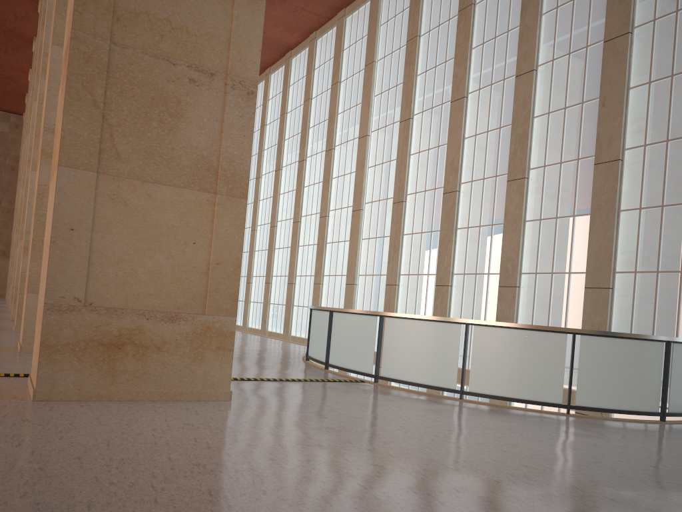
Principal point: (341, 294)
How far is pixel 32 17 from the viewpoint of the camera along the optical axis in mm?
34813

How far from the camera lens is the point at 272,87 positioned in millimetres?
38880

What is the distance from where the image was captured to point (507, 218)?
19.4 m

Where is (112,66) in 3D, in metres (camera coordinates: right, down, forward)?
(-3.56, -3.56, 9.20)

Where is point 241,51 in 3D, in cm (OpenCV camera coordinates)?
(-173, -421, 1021)

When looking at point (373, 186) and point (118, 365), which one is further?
point (373, 186)

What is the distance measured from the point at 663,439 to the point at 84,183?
34.3 feet

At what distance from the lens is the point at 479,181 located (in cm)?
2090

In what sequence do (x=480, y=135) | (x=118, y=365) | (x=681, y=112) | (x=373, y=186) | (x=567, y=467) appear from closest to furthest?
(x=567, y=467) → (x=118, y=365) → (x=681, y=112) → (x=480, y=135) → (x=373, y=186)

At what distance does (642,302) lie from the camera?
15232mm

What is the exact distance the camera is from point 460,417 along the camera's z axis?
10562 mm

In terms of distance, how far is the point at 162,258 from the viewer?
9.65 m

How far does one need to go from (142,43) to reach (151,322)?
176 inches

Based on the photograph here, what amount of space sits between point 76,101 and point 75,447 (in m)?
5.35

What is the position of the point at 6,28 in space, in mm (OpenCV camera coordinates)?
(-20842, -16571, 36703)

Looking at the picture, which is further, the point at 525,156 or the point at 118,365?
the point at 525,156

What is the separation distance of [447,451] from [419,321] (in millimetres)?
6015

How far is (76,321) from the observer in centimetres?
900

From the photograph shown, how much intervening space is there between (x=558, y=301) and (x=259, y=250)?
24000 mm

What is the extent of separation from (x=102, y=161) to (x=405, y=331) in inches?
300

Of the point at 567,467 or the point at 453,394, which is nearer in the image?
the point at 567,467

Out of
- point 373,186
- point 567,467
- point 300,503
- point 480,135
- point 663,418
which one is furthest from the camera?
point 373,186

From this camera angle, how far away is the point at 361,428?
8826 mm
